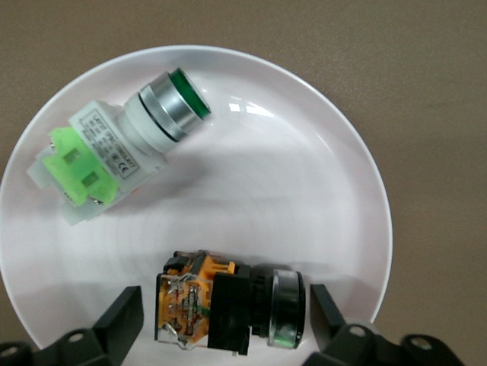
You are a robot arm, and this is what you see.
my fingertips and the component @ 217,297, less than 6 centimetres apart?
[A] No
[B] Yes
[B]
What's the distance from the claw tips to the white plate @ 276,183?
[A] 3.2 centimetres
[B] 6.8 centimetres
[B]
